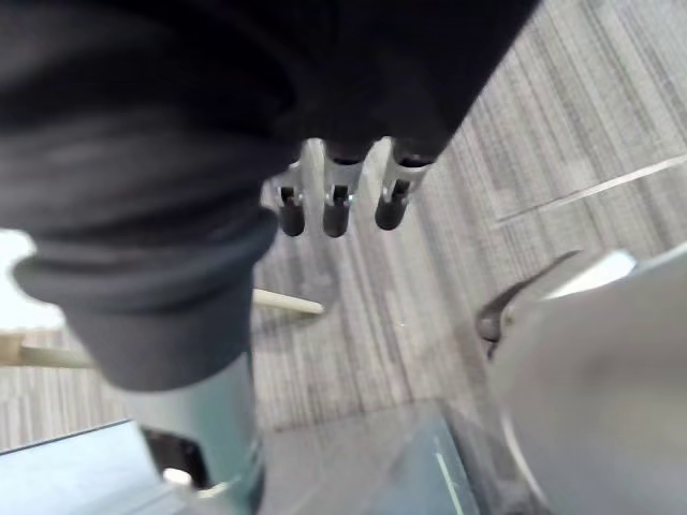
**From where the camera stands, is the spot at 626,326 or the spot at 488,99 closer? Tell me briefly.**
The spot at 626,326.

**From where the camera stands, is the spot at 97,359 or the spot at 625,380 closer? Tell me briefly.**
The spot at 97,359.

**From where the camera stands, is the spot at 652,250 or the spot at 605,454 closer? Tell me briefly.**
The spot at 605,454.

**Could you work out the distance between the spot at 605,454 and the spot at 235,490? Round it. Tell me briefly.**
I'd say 0.15 m.

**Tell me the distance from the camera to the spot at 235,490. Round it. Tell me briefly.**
About 0.09 m.

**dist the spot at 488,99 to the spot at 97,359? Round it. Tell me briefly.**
They're about 0.65 m apart.

